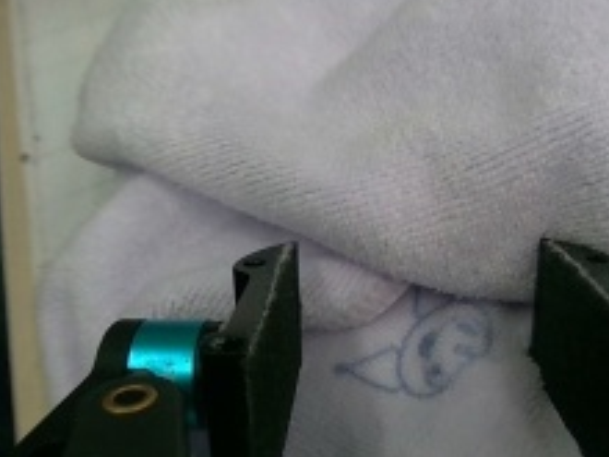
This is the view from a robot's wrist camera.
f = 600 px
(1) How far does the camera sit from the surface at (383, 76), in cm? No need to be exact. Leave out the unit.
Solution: 14
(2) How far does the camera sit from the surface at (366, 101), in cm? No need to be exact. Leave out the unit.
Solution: 14
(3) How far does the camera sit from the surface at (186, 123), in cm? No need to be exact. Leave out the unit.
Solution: 14
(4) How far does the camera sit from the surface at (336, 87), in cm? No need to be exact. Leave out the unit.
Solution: 15
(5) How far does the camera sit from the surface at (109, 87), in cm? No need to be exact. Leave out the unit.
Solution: 16
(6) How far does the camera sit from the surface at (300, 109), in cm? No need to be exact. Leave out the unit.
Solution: 15
